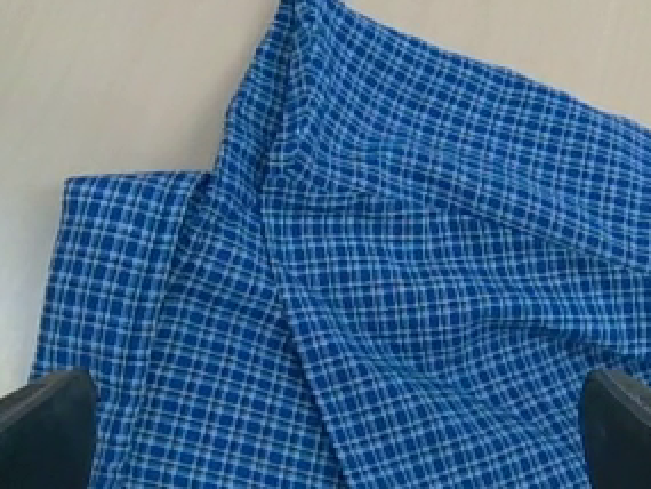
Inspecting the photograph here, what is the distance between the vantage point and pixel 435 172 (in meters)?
0.317

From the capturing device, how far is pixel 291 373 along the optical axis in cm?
30.0

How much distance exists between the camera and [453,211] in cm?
31.9

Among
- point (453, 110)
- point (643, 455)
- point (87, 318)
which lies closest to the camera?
point (643, 455)

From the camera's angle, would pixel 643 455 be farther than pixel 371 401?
No

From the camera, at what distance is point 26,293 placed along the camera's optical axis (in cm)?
29.7

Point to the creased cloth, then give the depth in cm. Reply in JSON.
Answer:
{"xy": [549, 325], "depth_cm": 31.0}

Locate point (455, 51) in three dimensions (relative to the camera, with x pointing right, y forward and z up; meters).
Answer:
(0.052, 0.354, 0.076)

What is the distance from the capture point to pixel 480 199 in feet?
1.037

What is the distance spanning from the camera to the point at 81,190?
0.287 m

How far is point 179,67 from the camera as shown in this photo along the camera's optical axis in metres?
0.327

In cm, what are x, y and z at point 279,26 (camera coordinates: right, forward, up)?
(-1.6, 32.8, 7.8)

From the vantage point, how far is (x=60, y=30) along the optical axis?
0.321m

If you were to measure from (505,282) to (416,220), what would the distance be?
0.039 meters

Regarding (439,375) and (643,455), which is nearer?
(643,455)

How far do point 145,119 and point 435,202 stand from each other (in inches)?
4.18

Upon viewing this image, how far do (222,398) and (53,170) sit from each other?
9.7 centimetres

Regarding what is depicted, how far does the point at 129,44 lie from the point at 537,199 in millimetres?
156
